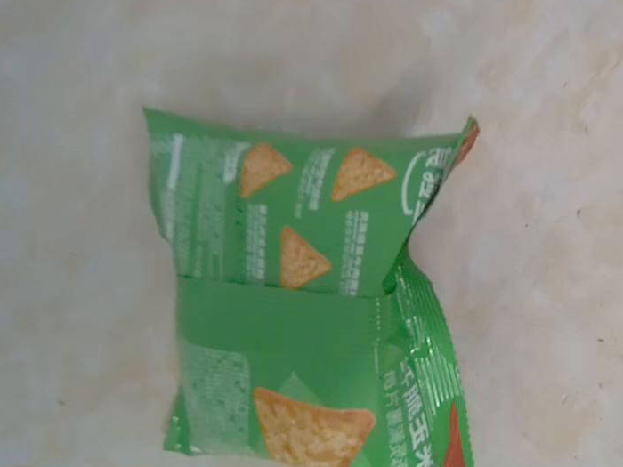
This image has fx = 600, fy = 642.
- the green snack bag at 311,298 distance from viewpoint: 0.185 meters
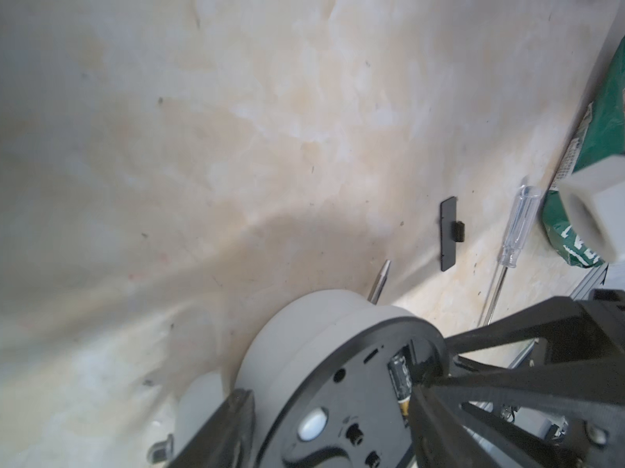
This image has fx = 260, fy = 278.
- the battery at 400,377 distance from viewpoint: 0.115 meters
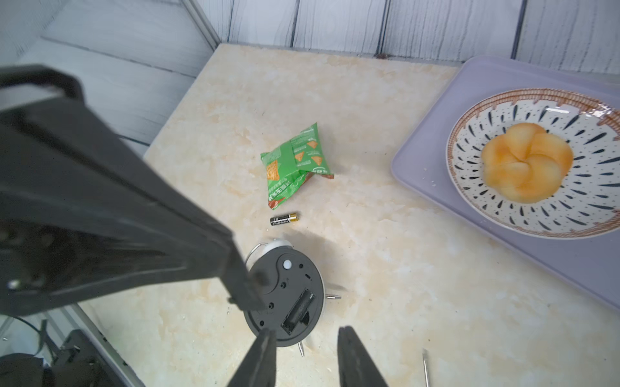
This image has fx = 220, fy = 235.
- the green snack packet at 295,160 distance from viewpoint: 0.348 meters
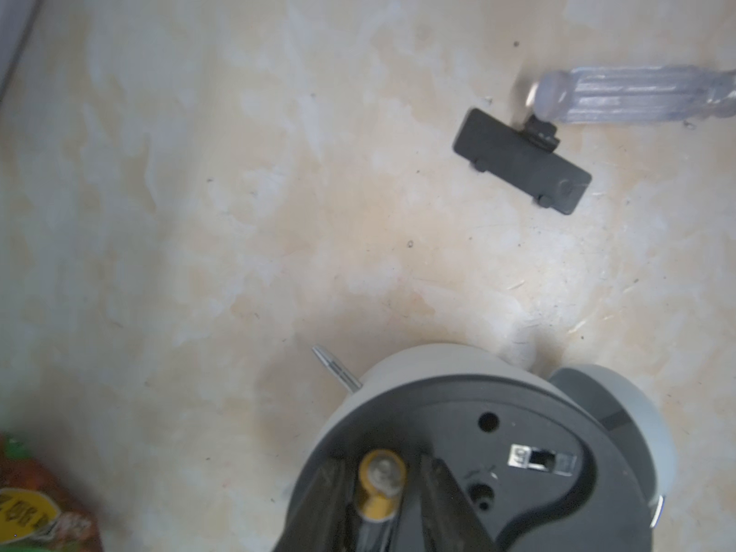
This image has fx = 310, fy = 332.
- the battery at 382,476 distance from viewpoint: 0.075 meters
